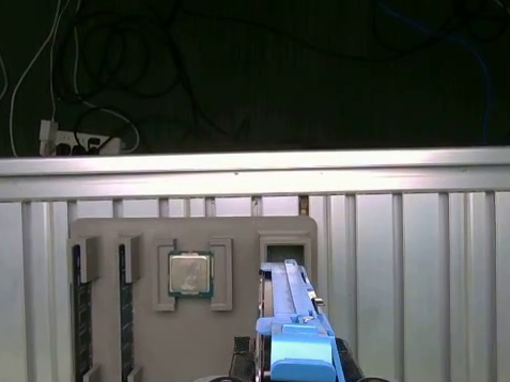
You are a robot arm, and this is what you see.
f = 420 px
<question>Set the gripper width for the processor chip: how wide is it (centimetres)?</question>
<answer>Around 3.5 cm, I'd say.</answer>
